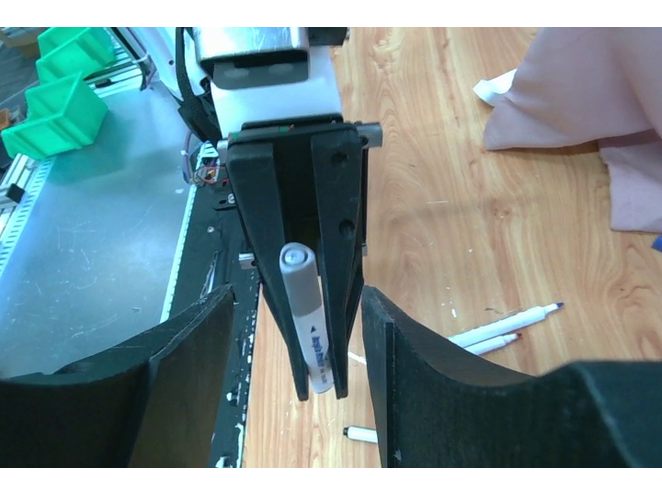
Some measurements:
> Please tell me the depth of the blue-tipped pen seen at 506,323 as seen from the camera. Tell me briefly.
Close to 35.3 cm.
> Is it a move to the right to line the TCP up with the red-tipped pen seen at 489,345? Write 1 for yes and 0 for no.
1
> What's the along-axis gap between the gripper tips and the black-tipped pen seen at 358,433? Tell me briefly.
Estimated 1.8 cm.
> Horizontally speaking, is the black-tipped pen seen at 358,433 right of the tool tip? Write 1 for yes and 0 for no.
1
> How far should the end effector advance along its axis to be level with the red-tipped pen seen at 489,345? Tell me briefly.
7.8 cm in the pointing direction.
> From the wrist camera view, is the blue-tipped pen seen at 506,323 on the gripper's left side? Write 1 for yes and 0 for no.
0
